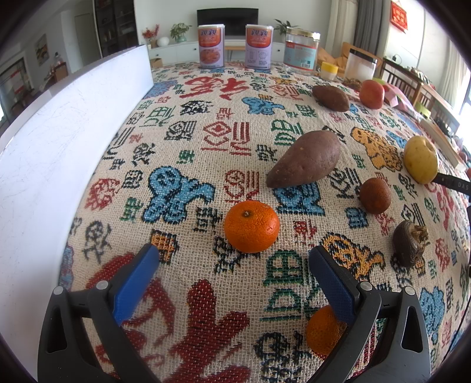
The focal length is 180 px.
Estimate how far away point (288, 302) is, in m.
0.093
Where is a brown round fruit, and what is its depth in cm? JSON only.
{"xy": [374, 195], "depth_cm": 11.5}
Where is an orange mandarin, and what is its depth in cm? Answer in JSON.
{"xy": [251, 226], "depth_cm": 10.0}
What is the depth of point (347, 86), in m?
0.362
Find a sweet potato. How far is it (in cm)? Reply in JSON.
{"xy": [304, 159], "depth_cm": 12.4}
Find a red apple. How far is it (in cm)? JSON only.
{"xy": [371, 93], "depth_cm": 24.8}
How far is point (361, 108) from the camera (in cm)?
27.3
